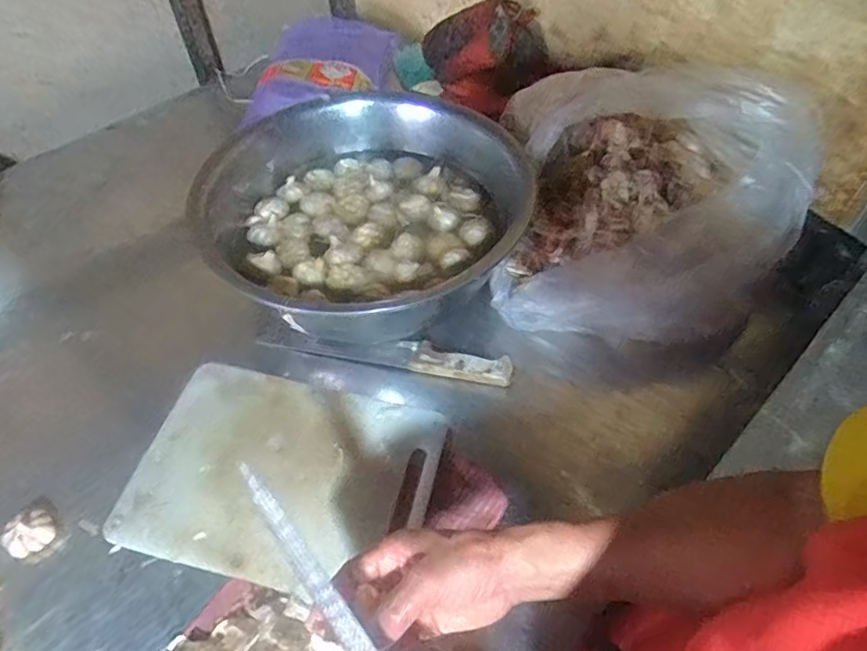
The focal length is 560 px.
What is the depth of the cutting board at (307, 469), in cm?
65.1
